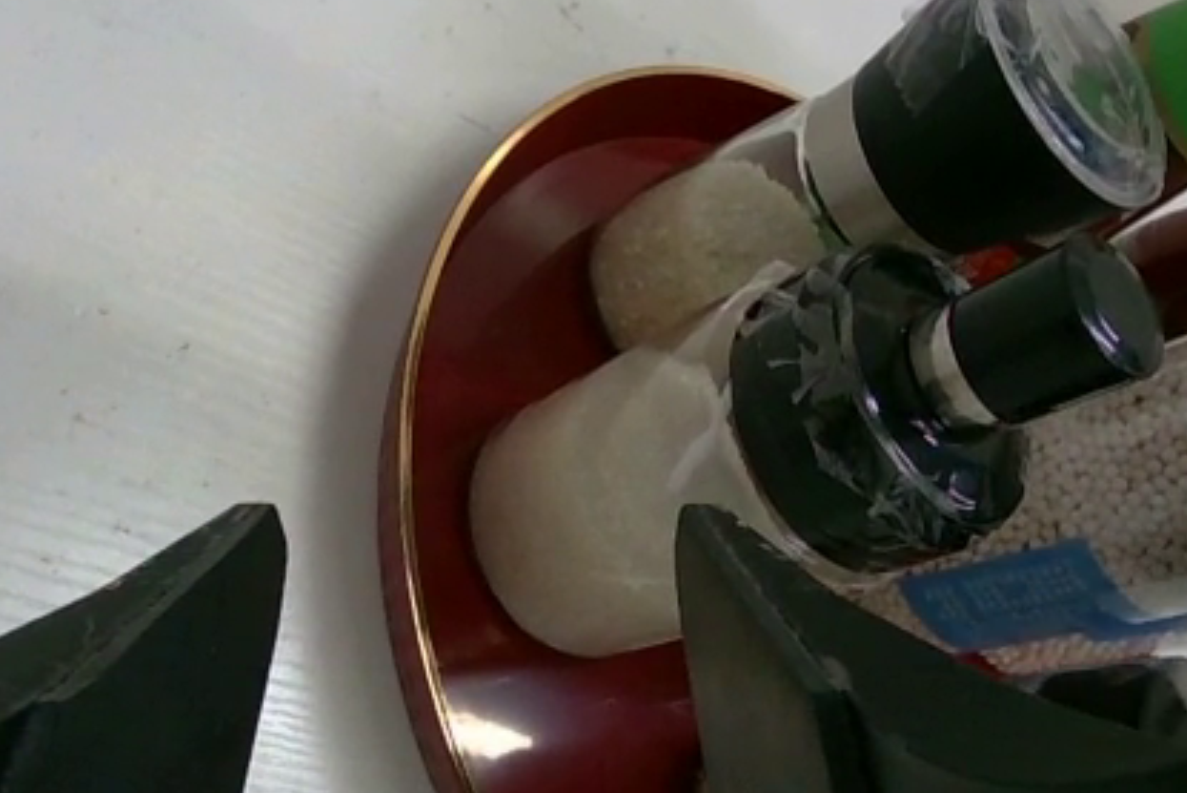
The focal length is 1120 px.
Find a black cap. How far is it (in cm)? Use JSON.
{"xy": [1062, 330], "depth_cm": 16.7}
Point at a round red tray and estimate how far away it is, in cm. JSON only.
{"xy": [562, 760], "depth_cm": 25.9}
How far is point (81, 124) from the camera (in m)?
0.244
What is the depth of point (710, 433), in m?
0.203
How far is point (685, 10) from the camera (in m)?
0.392
